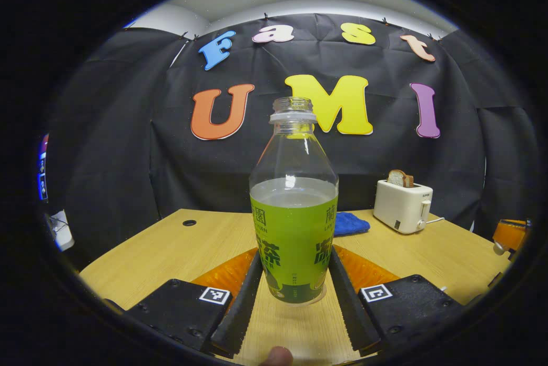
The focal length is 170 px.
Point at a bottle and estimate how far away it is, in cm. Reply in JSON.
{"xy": [294, 180], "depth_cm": 9.0}
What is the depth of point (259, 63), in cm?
55.3
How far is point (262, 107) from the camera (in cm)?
56.6
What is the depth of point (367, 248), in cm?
34.4
